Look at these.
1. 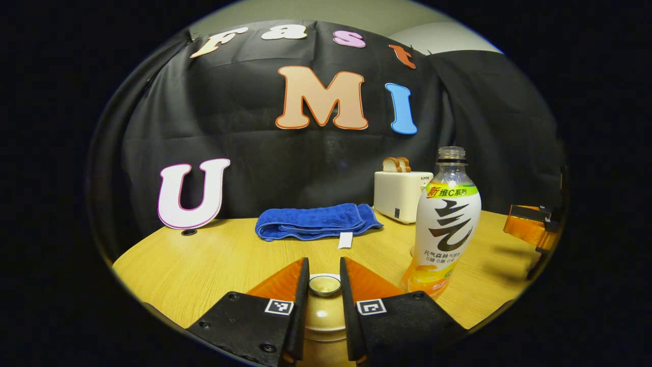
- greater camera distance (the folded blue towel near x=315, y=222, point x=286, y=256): The folded blue towel near x=315, y=222.
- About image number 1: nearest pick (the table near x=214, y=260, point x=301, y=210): The table near x=214, y=260.
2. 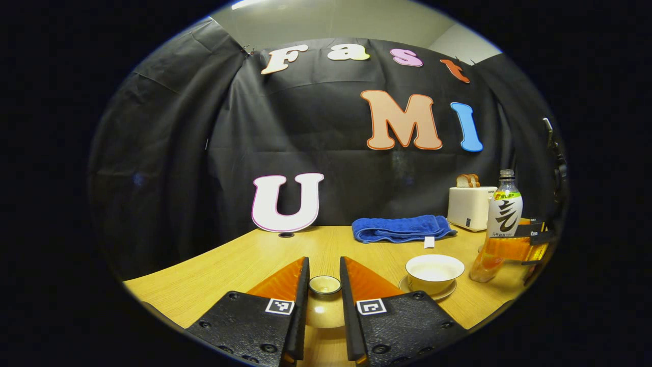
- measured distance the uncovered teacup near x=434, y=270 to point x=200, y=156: 84.9 cm.
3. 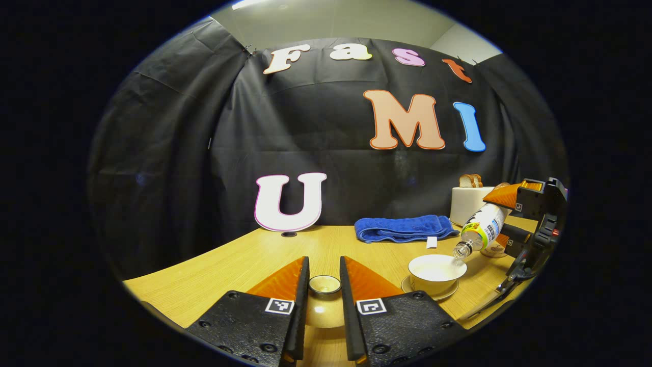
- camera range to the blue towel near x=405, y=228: 48.4 cm.
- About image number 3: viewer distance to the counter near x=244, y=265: 28.1 cm.
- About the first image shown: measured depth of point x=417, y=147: 74.2 cm.
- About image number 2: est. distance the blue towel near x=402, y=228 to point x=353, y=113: 58.6 cm.
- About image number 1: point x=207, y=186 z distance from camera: 49.9 cm.
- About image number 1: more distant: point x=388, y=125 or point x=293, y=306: Point x=388, y=125.
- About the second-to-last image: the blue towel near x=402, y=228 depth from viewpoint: 49.7 cm.
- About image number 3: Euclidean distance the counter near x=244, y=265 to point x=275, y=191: 44.2 cm.
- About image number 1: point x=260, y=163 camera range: 60.7 cm.
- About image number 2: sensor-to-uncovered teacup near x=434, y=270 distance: 16.5 cm.
